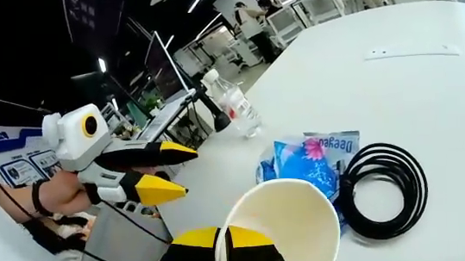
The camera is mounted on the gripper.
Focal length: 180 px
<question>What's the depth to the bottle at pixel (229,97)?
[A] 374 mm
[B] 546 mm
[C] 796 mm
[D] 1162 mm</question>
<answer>[A] 374 mm</answer>
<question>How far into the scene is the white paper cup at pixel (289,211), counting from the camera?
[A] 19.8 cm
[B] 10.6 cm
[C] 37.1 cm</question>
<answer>[B] 10.6 cm</answer>
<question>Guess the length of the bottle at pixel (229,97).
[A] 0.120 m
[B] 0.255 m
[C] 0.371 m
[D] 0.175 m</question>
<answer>[D] 0.175 m</answer>
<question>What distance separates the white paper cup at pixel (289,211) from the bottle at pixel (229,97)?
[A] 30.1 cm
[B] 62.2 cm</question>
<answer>[A] 30.1 cm</answer>
